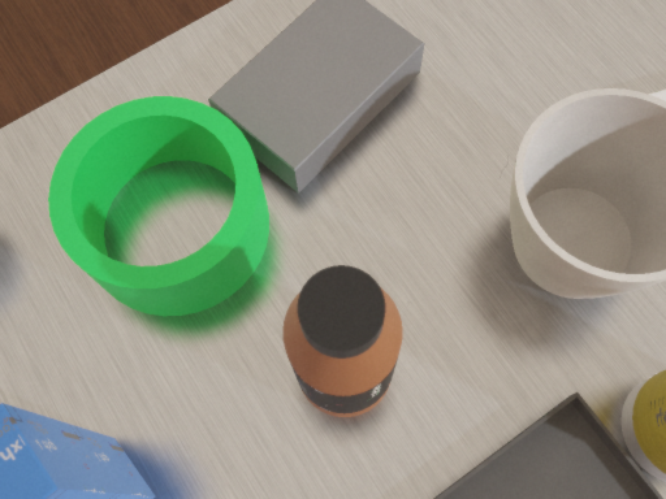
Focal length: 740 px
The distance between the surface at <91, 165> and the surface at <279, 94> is 99mm.
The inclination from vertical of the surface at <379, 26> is 90°.
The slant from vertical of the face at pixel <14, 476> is 90°.
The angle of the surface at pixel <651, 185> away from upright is 12°.
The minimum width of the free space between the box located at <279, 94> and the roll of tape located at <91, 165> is 7mm.
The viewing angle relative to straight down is 20°.
